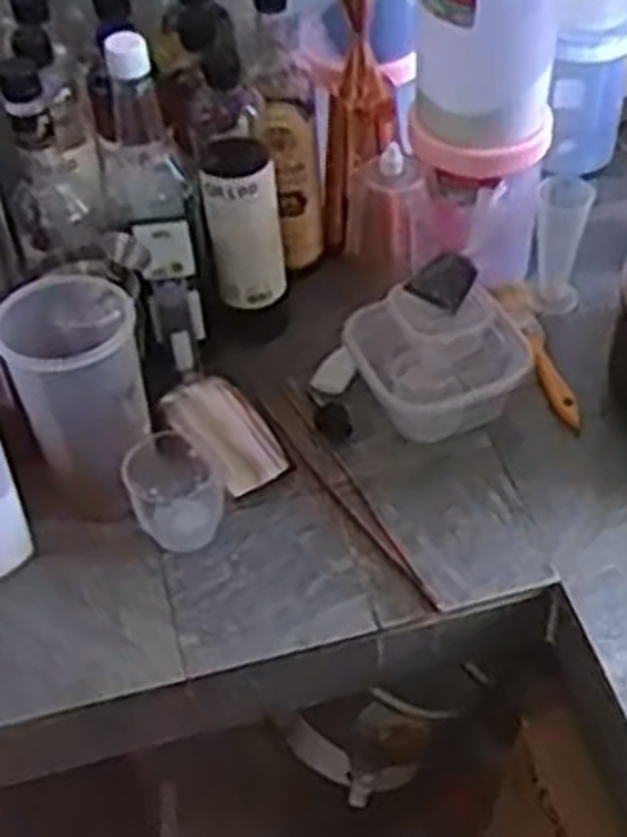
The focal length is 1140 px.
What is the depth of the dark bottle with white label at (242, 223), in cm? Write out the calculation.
Endpoints: (231, 136), (252, 311)
True size ≈ 15.6 cm
Size in the image = √((252 - 231)² + (311 - 136)²) = 176 px
Depth = focal length × true size / size in the image = 1140 × 15.6 / 176 = 101.0 cm
